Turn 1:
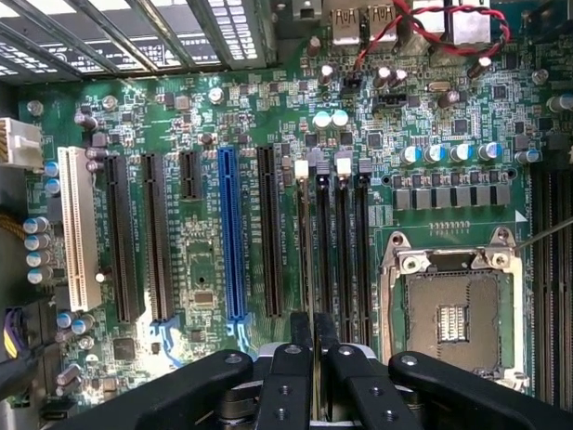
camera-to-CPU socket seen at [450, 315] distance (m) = 0.198
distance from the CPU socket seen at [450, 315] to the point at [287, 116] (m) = 0.140
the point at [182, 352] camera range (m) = 0.205
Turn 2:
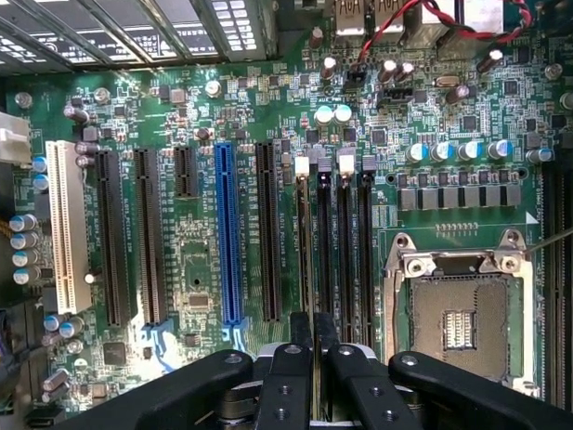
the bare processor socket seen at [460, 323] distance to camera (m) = 0.189
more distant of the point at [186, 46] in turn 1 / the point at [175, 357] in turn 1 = point at [175, 357] in turn 1
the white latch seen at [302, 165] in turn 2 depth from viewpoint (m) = 0.172
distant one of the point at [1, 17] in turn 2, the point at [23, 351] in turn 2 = point at [23, 351] in turn 2
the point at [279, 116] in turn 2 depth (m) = 0.190
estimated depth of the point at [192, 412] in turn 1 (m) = 0.088
